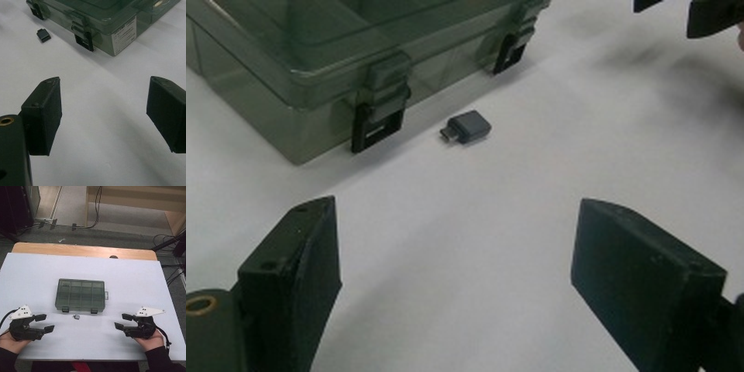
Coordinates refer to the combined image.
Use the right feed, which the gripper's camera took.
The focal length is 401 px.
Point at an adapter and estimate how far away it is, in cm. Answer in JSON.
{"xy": [465, 128], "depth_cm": 19.6}
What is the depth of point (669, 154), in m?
0.251
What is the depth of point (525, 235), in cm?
17.7
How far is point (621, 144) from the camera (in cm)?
24.2
